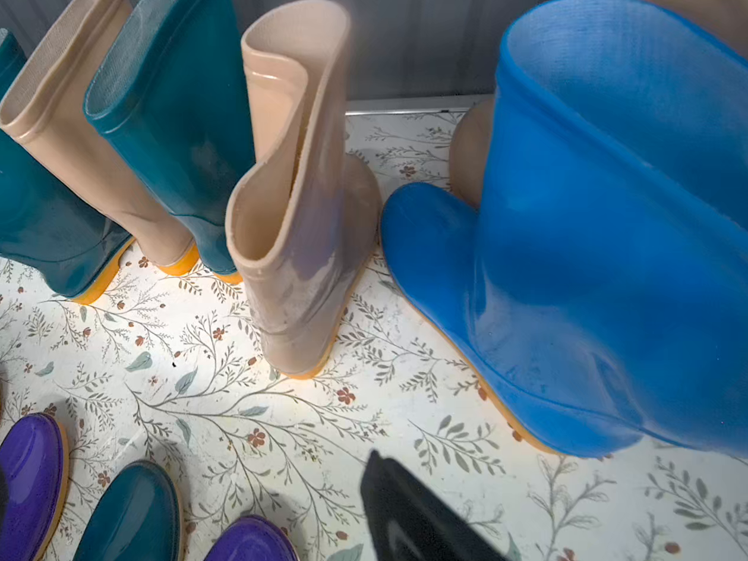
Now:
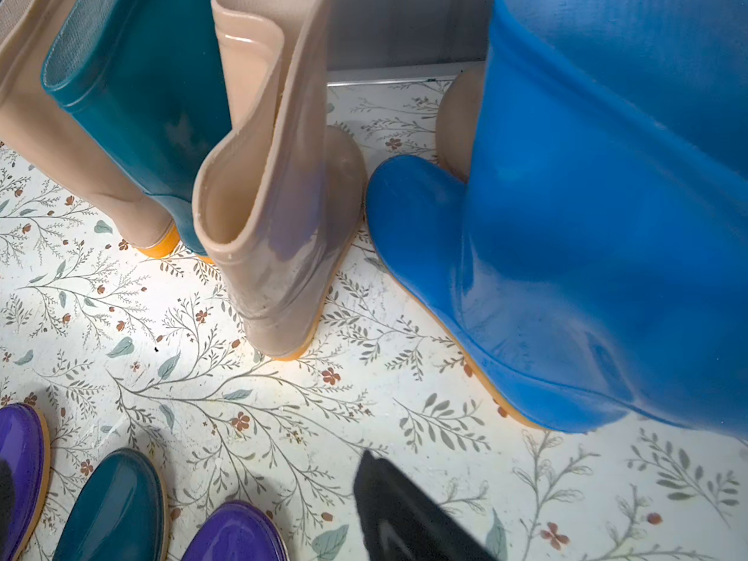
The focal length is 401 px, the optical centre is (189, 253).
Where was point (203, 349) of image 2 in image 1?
[220, 366]
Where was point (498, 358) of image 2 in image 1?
[512, 381]
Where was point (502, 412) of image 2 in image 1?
[517, 436]
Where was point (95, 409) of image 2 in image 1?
[113, 422]
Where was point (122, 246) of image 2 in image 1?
[142, 264]
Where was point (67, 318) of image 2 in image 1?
[87, 332]
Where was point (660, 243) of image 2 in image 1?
[656, 270]
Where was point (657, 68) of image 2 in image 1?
[650, 113]
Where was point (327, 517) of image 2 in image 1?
[342, 536]
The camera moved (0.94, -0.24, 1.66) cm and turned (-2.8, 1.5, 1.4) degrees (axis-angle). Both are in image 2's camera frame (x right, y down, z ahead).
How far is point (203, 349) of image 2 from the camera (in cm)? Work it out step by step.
Match in image 1: (220, 366)
Lens distortion: small, but non-square pixels can throw off triangulation
Depth ≈ 41.3 cm
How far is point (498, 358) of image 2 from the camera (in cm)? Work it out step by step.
Match in image 1: (512, 381)
Lens distortion: small, but non-square pixels can throw off triangulation
Depth ≈ 25.7 cm
